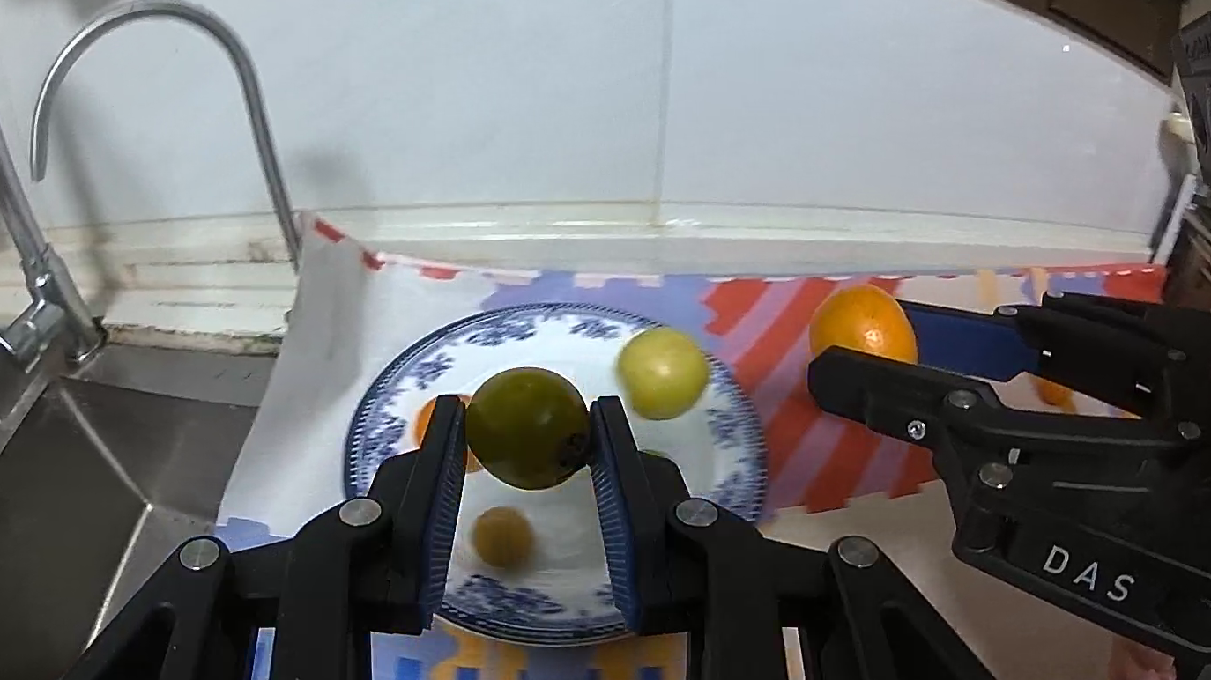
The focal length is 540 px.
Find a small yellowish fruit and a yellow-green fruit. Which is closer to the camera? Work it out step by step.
Small yellowish fruit: pixel (503, 537), depth ≈ 21.5 cm
Yellow-green fruit: pixel (662, 373), depth ≈ 26.8 cm
Compare the depths: 21.5 < 26.8
Closer to the camera: small yellowish fruit
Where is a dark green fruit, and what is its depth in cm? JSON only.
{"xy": [525, 427], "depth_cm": 10.8}
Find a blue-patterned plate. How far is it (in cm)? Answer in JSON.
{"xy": [737, 434], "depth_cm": 26.5}
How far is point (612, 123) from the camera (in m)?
0.34
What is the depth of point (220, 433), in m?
0.31
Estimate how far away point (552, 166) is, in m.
0.36
